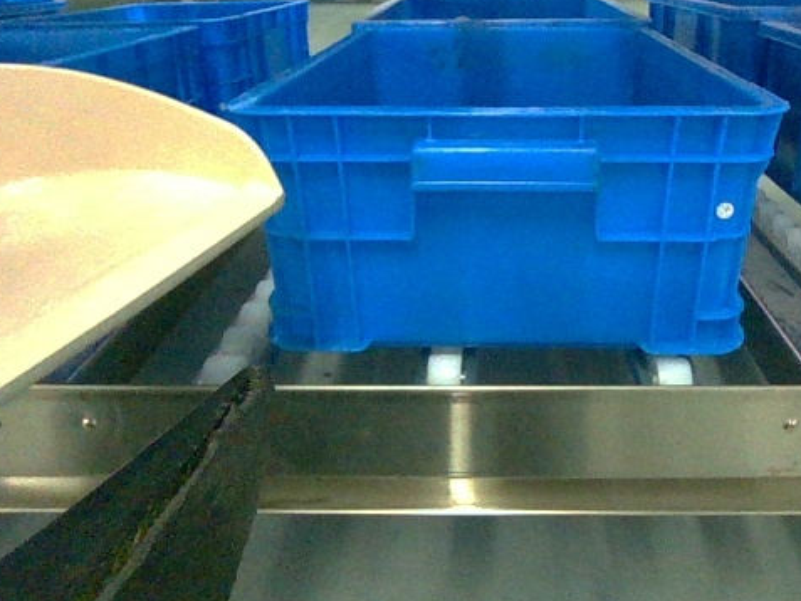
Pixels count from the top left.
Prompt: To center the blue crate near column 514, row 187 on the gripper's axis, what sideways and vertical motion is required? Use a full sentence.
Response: The in-plane displacement from the gripper axis to the blue crate near column 514, row 187 amounts to 0.3 cm to the right and 8.7 cm down.

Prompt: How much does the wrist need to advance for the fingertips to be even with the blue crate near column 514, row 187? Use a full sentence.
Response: The blue crate near column 514, row 187 lies ahead of the gripper tips, along the gripper axis, by 26.1 cm.

